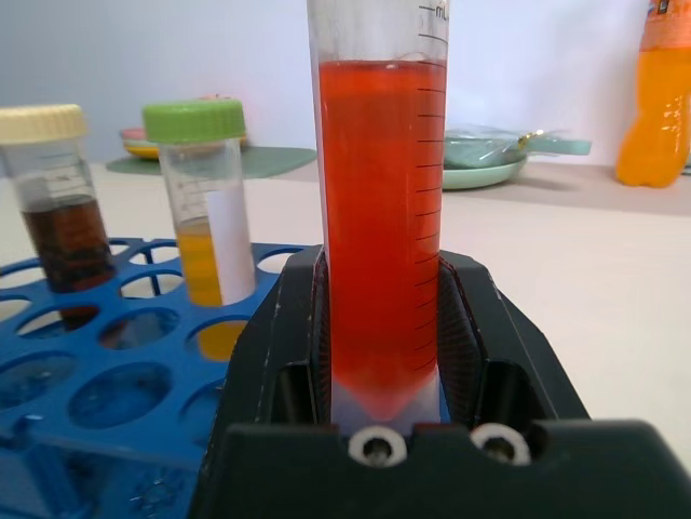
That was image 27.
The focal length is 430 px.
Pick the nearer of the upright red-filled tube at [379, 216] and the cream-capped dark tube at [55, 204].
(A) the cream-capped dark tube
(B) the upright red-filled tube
B
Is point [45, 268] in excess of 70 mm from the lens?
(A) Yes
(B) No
A
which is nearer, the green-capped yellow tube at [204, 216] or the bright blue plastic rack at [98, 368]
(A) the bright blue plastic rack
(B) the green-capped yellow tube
A
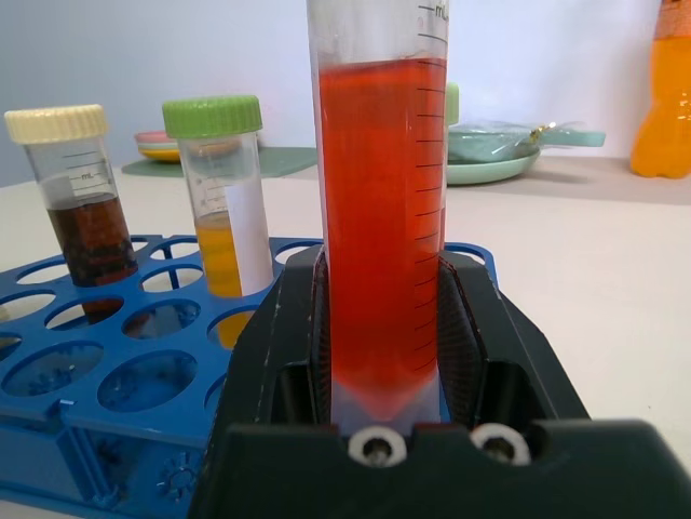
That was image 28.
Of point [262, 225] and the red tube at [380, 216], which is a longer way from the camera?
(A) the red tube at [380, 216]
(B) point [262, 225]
B
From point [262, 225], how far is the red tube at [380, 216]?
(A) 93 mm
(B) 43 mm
A
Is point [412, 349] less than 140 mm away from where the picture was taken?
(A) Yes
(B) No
A
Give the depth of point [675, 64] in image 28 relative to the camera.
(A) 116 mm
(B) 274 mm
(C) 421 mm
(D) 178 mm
C
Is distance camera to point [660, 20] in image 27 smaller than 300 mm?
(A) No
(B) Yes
A
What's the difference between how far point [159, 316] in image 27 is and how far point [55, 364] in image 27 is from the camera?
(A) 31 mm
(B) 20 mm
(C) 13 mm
A
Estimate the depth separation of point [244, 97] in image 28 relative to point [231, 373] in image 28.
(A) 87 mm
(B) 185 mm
A
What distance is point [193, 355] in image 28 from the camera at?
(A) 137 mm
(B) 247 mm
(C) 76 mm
A
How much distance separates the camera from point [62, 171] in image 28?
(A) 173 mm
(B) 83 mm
A
